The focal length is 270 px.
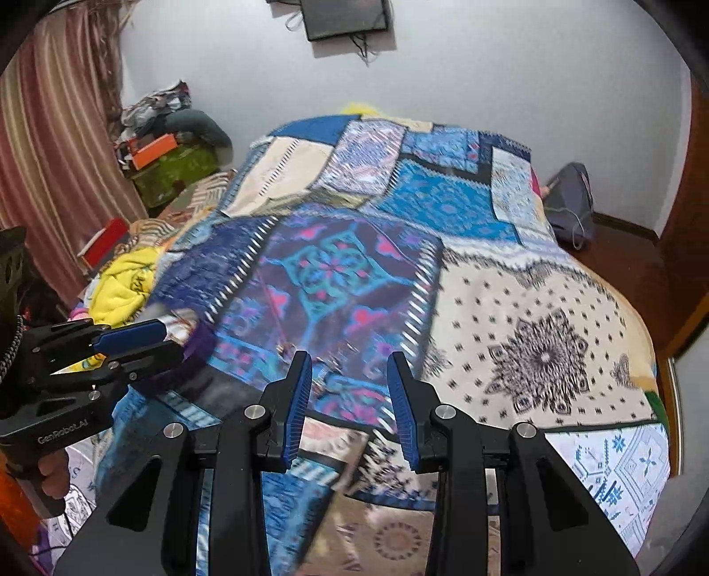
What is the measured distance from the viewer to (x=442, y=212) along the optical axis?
1.562 ft

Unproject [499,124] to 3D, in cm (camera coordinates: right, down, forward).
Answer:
(76.8, -84.0, 101.1)

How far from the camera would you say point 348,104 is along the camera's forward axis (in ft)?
3.86

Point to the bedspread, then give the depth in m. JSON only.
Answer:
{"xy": [532, 310], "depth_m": 0.211}

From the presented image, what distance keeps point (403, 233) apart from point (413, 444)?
0.874ft

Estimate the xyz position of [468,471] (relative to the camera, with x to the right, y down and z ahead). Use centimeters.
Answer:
(3.1, 4.5, 5.2)

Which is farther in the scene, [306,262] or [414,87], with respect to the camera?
[414,87]

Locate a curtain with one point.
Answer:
(49,146)

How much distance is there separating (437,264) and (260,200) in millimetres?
434

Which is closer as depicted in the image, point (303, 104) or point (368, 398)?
point (368, 398)

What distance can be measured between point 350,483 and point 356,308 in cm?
15.0

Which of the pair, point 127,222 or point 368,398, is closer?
point 368,398

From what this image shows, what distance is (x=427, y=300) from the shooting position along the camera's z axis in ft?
0.79

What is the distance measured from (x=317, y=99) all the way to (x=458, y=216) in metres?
1.20

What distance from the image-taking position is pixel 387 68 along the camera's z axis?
97.7cm

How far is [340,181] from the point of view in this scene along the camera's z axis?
551 millimetres

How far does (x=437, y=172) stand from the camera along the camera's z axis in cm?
55.1

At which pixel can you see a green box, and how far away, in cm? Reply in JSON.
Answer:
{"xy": [177, 173], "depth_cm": 128.0}

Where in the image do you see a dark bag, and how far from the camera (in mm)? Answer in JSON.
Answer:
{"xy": [572, 204], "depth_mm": 906}

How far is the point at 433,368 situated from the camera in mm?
211

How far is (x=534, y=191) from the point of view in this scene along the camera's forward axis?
0.51m
